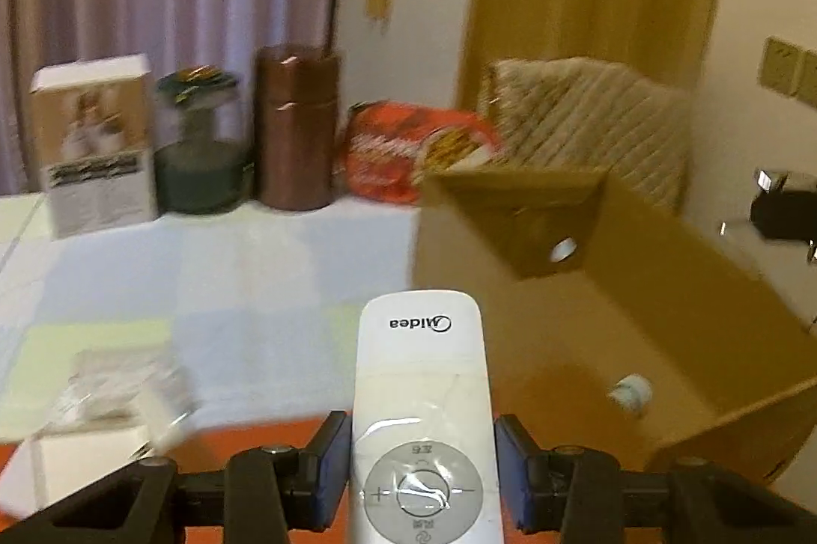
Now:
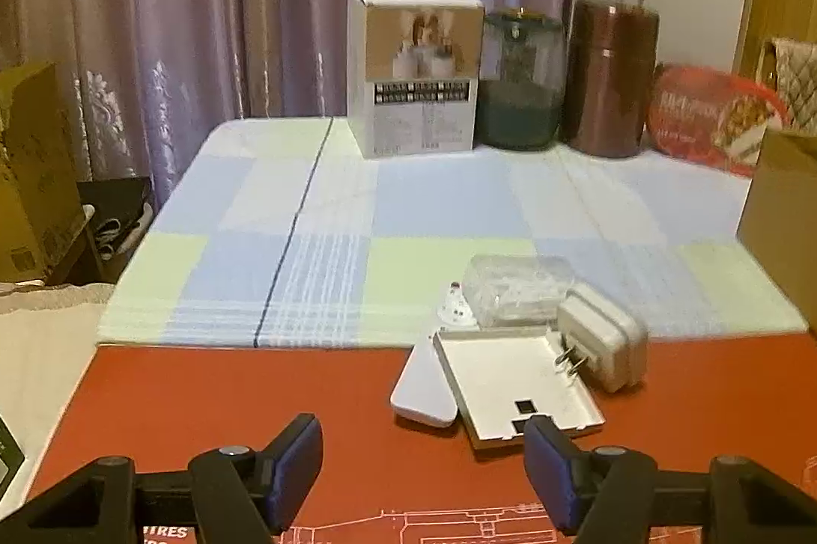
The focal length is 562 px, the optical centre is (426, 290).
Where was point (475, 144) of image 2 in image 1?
[159, 212]
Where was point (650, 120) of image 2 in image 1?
[345, 165]
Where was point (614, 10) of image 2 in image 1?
[293, 58]
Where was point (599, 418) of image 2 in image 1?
hidden
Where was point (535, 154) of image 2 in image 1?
[218, 216]
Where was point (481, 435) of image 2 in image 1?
hidden
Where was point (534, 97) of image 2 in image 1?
[211, 158]
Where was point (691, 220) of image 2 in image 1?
[361, 274]
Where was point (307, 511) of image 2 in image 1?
out of view
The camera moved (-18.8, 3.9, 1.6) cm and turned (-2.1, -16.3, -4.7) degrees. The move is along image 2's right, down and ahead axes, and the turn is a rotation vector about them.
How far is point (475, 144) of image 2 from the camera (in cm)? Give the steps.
Match in image 1: (159, 212)
Lens distortion: too large to triangulate
Depth ≈ 68.1 cm
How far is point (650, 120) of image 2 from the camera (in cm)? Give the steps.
Match in image 1: (345, 165)
Lens distortion: too large to triangulate
Depth ≈ 68.6 cm
